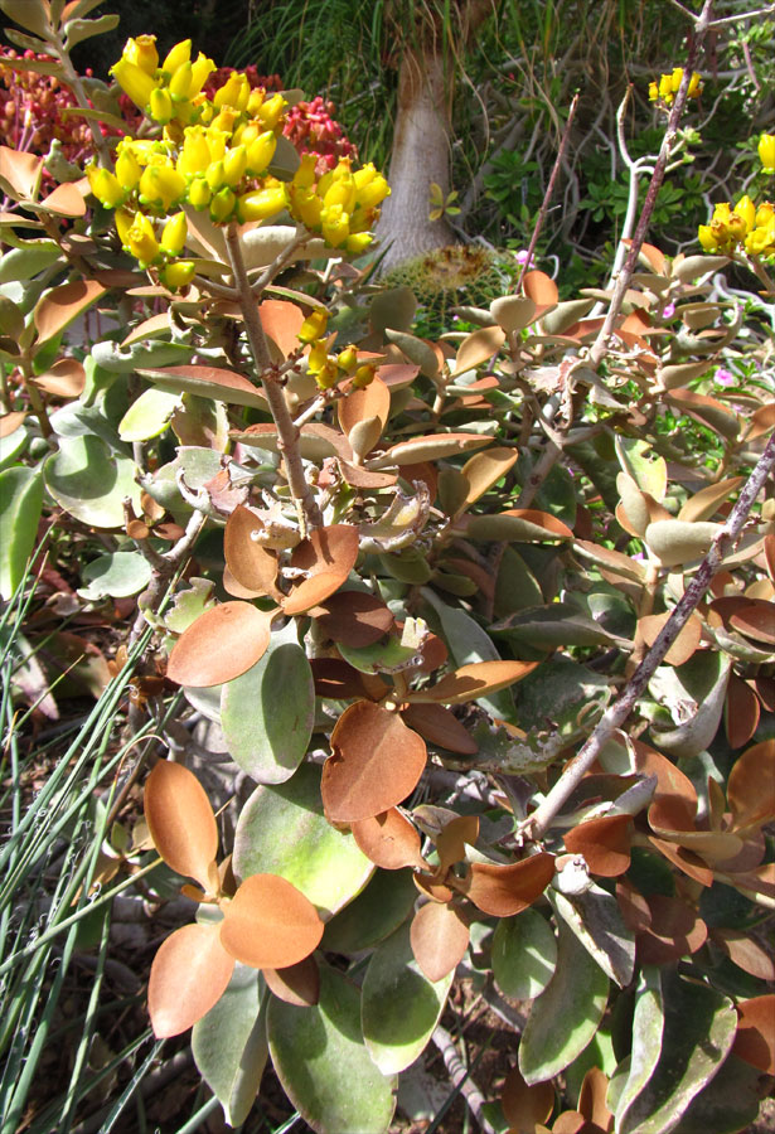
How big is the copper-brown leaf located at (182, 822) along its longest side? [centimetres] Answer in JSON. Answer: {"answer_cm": 6.3}
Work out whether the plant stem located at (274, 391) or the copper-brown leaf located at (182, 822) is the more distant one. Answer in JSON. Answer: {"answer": "copper-brown leaf"}
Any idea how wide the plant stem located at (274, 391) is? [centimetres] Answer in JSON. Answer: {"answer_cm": 0.7}
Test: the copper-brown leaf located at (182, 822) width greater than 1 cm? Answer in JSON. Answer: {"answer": true}
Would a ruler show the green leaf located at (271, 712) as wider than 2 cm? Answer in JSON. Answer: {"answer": true}
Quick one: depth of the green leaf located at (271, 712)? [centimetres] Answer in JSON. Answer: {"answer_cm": 43.9}
